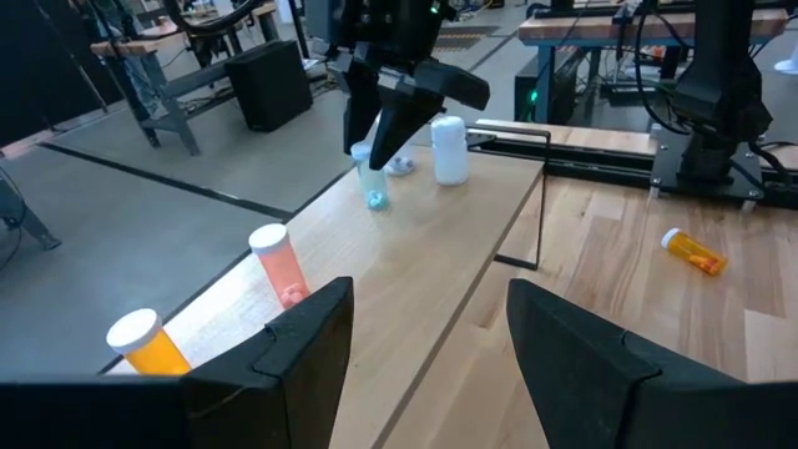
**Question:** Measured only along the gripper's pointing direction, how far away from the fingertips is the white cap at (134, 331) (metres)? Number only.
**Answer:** 0.090

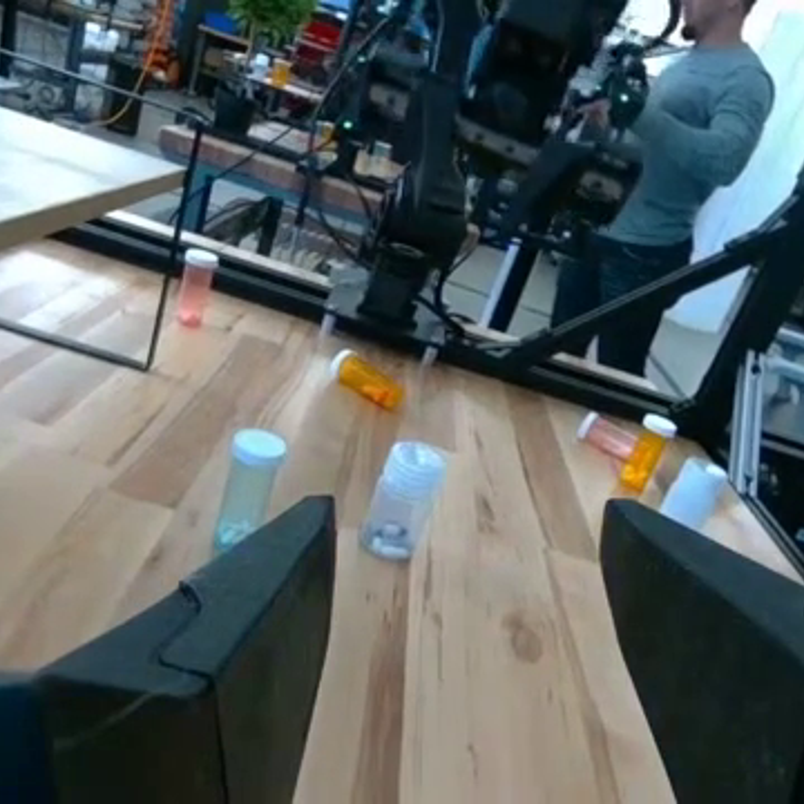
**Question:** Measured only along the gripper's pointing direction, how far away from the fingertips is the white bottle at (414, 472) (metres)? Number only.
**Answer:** 0.262

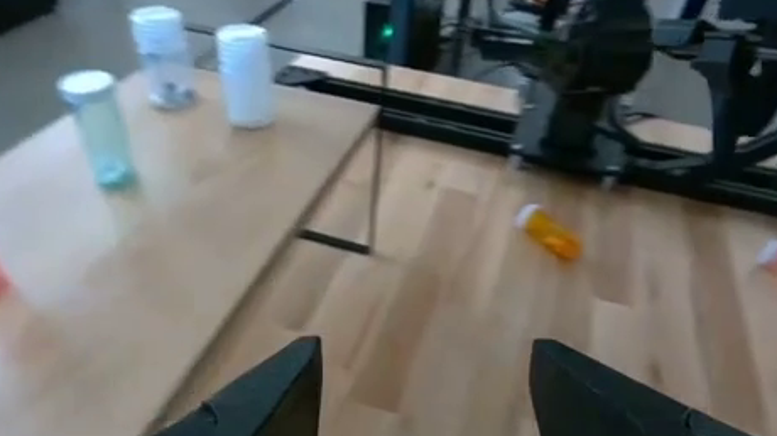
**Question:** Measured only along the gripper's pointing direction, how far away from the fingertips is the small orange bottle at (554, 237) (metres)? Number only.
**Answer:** 0.409

